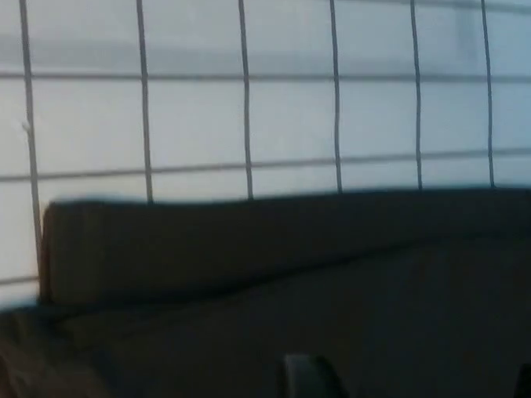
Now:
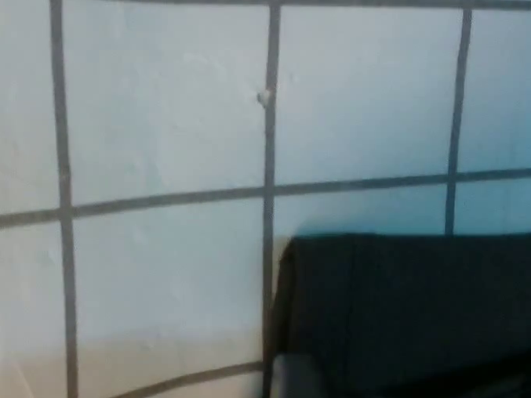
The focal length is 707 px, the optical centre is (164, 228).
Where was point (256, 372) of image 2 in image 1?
[34, 283]
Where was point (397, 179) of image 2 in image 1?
[113, 172]
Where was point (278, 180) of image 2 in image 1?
[39, 171]
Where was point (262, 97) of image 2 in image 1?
[25, 126]
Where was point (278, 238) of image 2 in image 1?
[41, 203]
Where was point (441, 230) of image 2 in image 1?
[145, 200]
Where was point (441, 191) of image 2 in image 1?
[142, 178]
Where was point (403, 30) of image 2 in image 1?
[106, 90]
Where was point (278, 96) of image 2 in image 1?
[35, 126]
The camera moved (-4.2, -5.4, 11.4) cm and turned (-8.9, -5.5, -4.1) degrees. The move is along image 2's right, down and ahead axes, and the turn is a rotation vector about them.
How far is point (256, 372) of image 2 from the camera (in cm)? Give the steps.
Match in image 1: (34, 283)
Lens distortion: small
With the camera's turn undone = (34, 283) rotated by (8.9, 5.5, 4.1) degrees = (104, 166)
Parallax in y = 166 - 372 = -206 px
Pixels from centre = 166 - 228 = -62 px
Depth = (focal length * move down - pixels from centre * move ahead) / parallax = (707 * (-5.4) - (-62) * 11.4) / (-206) = (-3817.8 - (-706.8)) / (-206) = -3111 / (-206) = 15.1 cm
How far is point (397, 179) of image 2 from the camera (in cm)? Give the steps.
Match in image 1: (113, 172)
Lens distortion: small
With the camera's turn undone = (113, 172) rotated by (8.9, 5.5, 4.1) degrees = (189, 58)
Parallax in x = 189 - 397 = -208 px
Pixels from centre = 189 - 164 = 25 px
Depth = (focal length * move right - pixels from centre * move ahead) / parallax = (707 * (-4.2) - 25 * 11.4) / (-208) = (-2969.4 - 285) / (-208) = -3254.4 / (-208) = 15.6 cm
